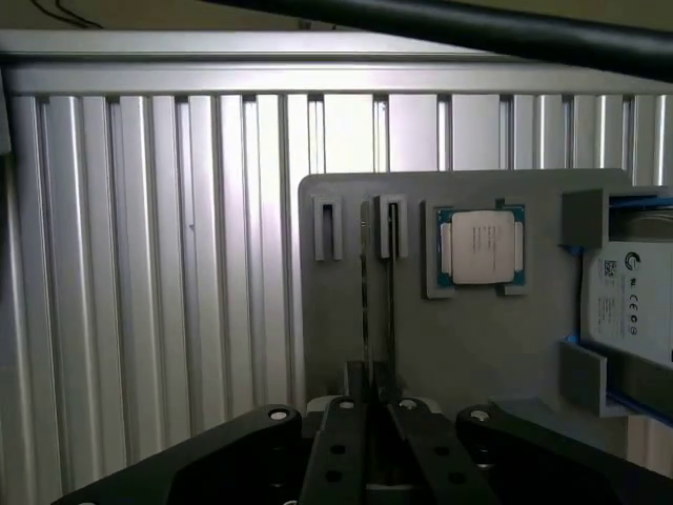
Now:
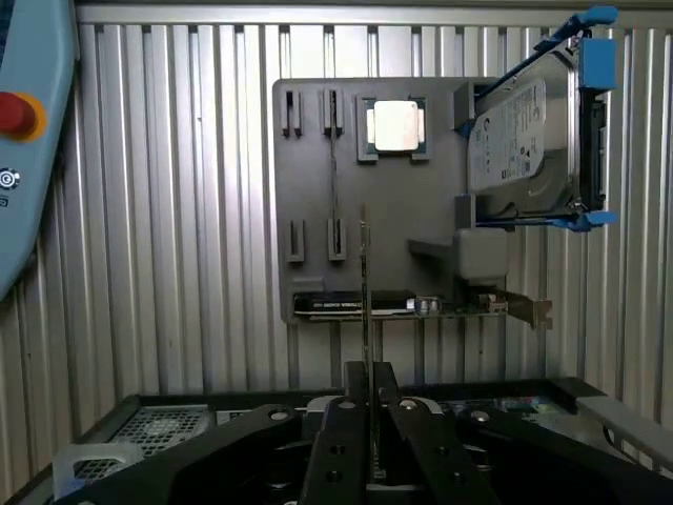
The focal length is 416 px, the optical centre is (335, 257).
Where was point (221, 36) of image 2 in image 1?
[223, 109]
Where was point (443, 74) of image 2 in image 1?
[543, 162]
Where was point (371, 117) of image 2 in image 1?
[447, 235]
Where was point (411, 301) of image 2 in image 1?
out of view
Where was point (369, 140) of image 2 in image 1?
[443, 269]
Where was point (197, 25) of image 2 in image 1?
[187, 95]
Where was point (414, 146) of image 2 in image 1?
[509, 278]
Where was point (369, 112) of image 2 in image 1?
[444, 227]
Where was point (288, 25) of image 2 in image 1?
[321, 94]
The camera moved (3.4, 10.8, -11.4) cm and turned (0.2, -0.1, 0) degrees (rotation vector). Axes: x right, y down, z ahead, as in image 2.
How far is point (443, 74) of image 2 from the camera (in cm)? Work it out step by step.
Same point in image 1: (543, 162)
Lens distortion: small
With the camera's turn undone = (543, 162) rotated by (-0.2, 0.1, 0) degrees = (544, 163)
Parallax in x = 544 - 443 = 101 px
Pixels from centre = 544 - 335 = 209 px
Depth = (focal length × move right - pixels from centre × move ahead) / parallax = (416 × 3.4 - 209 × (-11.4)) / 101 = (1414.4 - (-2382.6)) / 101 = 3797 / 101 = 37.6 cm
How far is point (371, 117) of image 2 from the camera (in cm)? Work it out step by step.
Same point in image 1: (447, 235)
Lens distortion: small
With the camera's turn undone = (447, 235) rotated by (-0.2, 0.1, 0) degrees = (448, 236)
Parallax in y = 236 - 117 = 119 px
Pixels from centre = 236 - 257 = -21 px
Depth = (focal length × move down - pixels from centre × move ahead) / parallax = (416 × 10.8 - (-21) × (-11.4)) / 119 = (4492.8 - 239.4) / 119 = 4253.4 / 119 = 35.7 cm
